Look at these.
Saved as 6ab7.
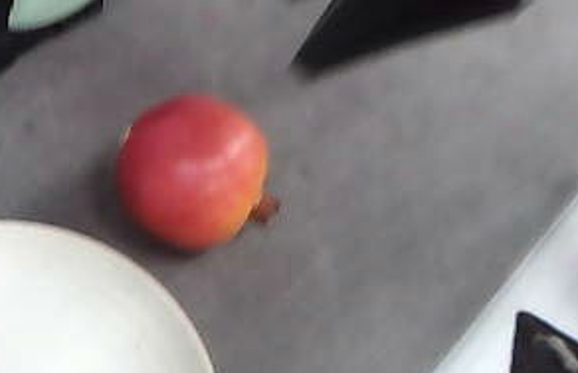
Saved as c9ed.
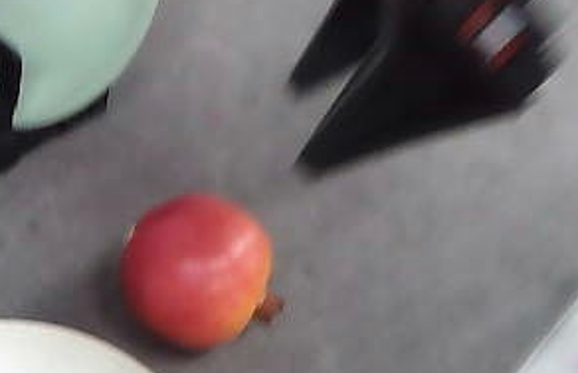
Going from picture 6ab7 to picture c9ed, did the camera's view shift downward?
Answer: No
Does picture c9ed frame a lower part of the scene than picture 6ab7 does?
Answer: No
